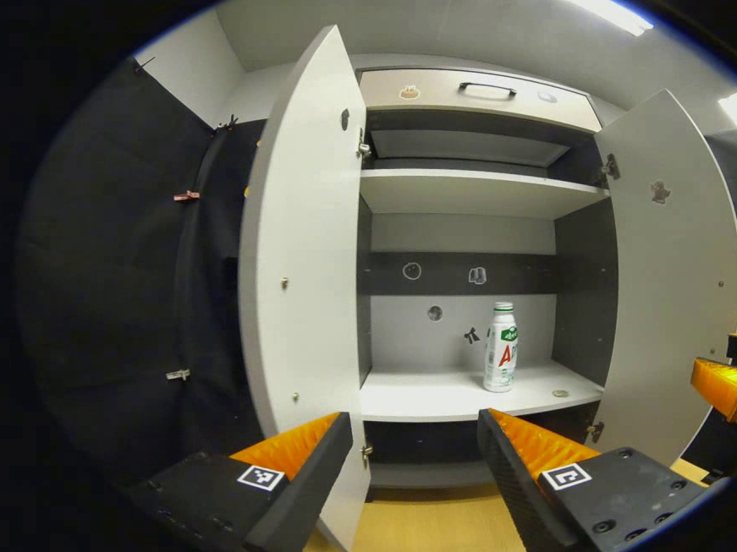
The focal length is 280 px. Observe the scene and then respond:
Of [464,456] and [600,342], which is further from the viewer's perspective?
[464,456]

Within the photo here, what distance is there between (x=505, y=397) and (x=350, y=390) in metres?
0.30

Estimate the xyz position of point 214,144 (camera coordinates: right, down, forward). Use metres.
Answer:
(-0.723, -0.665, 0.936)

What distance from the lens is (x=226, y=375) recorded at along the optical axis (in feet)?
2.90

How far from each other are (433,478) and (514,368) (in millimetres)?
317

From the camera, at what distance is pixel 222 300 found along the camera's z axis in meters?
0.91

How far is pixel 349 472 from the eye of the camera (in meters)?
0.28

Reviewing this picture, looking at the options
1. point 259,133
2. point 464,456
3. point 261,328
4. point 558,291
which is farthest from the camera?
point 259,133

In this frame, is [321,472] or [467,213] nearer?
[321,472]

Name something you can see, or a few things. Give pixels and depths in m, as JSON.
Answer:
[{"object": "small round disc", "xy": [560, 394], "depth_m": 0.373}, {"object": "handle", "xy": [486, 89], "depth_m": 0.380}, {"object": "white bottle", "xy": [501, 347], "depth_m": 0.449}]

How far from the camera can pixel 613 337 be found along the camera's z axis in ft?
1.11

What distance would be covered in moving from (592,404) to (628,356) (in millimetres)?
160

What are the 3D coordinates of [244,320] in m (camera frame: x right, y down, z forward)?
(-0.083, 0.032, 0.165)

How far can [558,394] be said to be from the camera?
0.38 meters

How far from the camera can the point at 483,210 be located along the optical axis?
0.60m

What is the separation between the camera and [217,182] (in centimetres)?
92.4

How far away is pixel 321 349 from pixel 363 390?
0.30 m

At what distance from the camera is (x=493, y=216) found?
646 mm
